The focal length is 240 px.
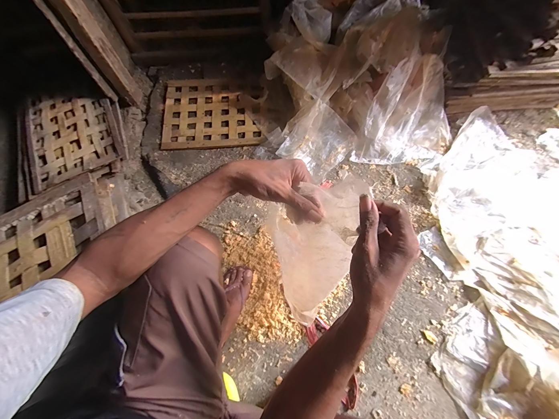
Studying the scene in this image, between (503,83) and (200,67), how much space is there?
1.267 m

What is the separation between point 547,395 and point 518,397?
0.058 metres

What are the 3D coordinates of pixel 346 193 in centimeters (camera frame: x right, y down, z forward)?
(8.5, -2.0, 30.3)

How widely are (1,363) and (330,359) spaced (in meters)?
0.335

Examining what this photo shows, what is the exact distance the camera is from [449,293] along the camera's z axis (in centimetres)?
74.0

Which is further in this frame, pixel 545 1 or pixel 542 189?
pixel 542 189

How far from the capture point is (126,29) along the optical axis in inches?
44.70

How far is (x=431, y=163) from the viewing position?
3.026 ft

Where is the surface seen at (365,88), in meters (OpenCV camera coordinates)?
(0.338, -0.473, 0.937)

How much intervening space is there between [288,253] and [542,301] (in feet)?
2.566

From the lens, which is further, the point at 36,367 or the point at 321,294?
the point at 321,294

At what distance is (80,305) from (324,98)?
951mm

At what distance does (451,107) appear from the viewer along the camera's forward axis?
98.5cm

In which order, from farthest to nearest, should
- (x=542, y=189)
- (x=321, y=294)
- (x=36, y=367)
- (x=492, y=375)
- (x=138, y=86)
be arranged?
1. (x=138, y=86)
2. (x=542, y=189)
3. (x=492, y=375)
4. (x=321, y=294)
5. (x=36, y=367)

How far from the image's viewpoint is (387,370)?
66.5 cm

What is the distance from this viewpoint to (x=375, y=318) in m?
0.282

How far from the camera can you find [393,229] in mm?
284

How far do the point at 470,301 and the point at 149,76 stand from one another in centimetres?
161.5

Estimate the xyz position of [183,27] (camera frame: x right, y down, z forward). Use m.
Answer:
(-0.481, -0.914, 1.200)

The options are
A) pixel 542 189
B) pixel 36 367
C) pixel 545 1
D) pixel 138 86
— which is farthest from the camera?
pixel 138 86

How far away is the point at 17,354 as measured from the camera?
22.4 cm

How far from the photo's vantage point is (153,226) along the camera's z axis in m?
0.310

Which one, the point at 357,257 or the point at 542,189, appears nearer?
the point at 357,257
